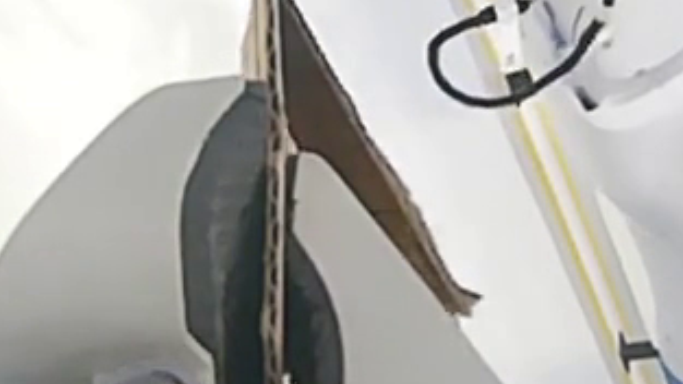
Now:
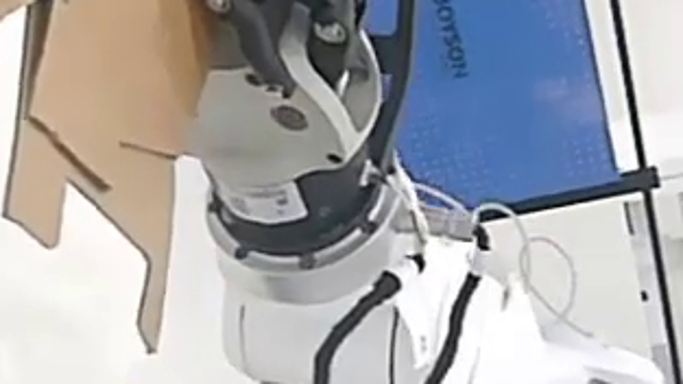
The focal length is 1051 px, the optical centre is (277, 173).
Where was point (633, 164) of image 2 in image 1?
out of view
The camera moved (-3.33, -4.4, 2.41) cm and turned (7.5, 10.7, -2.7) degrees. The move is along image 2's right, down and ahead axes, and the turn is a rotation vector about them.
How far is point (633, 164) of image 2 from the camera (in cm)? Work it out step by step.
In image 1: out of view, so can't triangulate
Estimated depth ≈ 346.8 cm
